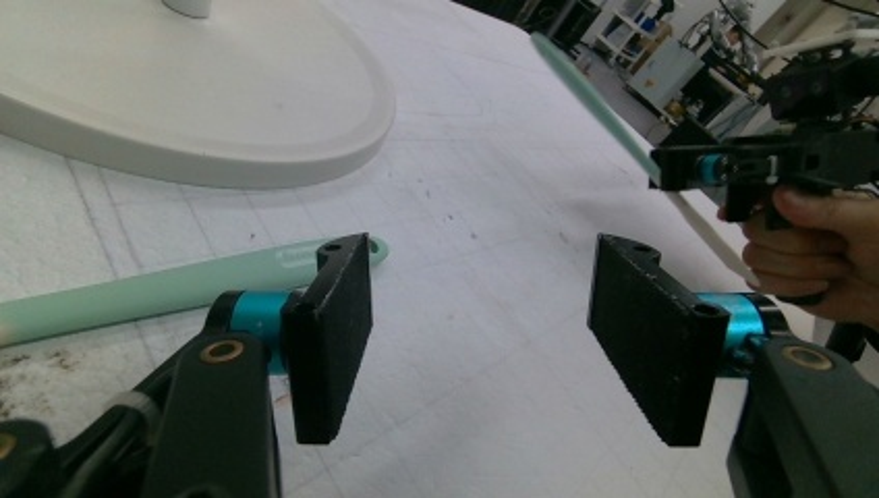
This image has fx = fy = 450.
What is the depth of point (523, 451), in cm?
14.7
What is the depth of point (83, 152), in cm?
13.3
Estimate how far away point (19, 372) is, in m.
0.09
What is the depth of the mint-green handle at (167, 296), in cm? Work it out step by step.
True size ≈ 1.2 cm
Opposite edges: (162, 270), (170, 312)
Apparent size = sqrt((170 - 162)^2 + (312 - 270)^2) = 43 px
Distance from the camera = focal length * true size / apparent size = 450 * 1.2 / 43 = 12.6 cm
